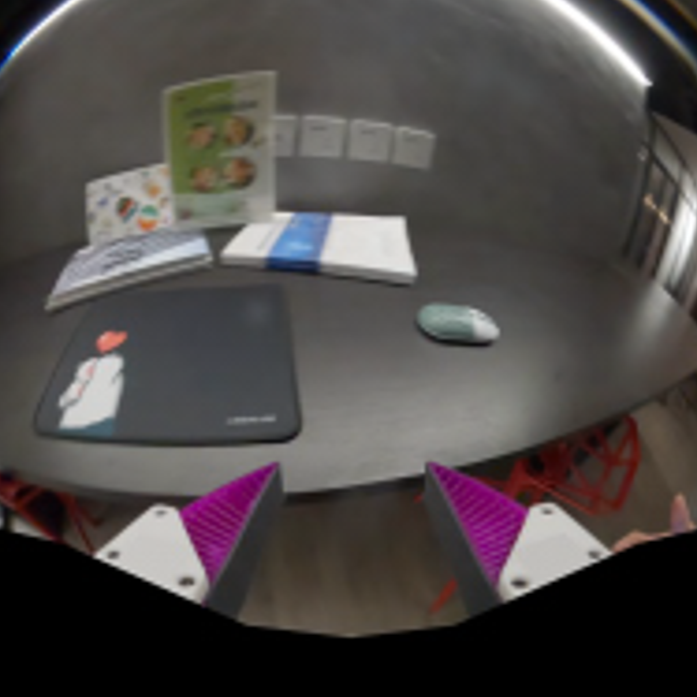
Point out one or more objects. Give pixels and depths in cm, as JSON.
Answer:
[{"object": "flat book", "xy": [128, 270], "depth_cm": 40.0}, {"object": "mouse", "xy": [456, 322], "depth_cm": 38.8}, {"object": "dark table", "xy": [382, 393], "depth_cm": 31.4}, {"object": "upright printed card", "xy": [218, 143], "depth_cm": 47.3}]

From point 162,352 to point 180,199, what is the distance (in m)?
0.386

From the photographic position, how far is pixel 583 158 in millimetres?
658

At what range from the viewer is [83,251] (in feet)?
1.545

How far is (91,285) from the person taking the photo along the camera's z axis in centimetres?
37.0

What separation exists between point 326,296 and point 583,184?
3.048 feet

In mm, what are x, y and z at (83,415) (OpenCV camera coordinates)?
(-253, 66, 227)

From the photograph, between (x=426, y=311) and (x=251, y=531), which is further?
(x=426, y=311)

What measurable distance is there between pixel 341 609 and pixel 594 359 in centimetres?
110.5

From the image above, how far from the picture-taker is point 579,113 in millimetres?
555

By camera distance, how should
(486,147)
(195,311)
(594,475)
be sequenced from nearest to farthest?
(195,311), (486,147), (594,475)

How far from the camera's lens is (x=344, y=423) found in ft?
0.924

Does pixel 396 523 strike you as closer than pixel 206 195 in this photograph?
No

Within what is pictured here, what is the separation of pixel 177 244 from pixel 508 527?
0.606 m

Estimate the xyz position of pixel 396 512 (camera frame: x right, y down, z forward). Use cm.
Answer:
(19.9, 68.2, 122.5)

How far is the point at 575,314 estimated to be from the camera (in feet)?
1.696

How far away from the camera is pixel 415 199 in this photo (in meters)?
0.702

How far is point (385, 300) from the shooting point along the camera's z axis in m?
0.452
